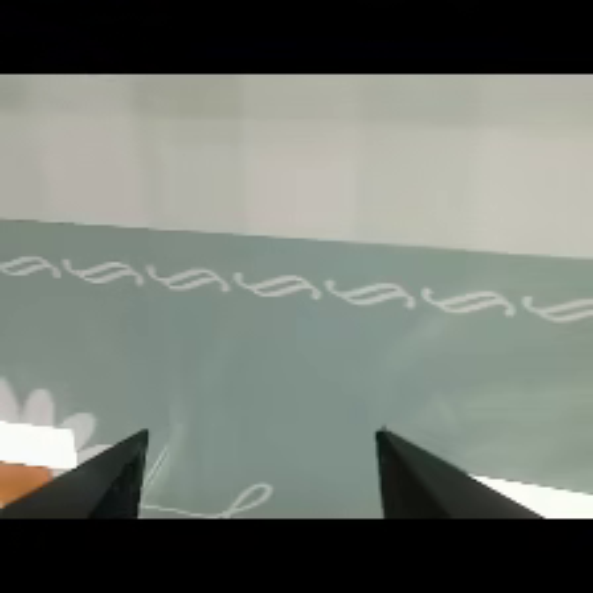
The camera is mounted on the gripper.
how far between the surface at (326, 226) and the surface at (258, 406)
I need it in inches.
3.4 in.
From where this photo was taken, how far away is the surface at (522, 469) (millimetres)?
260 mm.
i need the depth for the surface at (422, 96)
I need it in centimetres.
21.0 cm.
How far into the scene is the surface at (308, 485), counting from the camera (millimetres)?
283 mm.
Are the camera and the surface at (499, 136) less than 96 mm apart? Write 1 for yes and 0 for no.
0
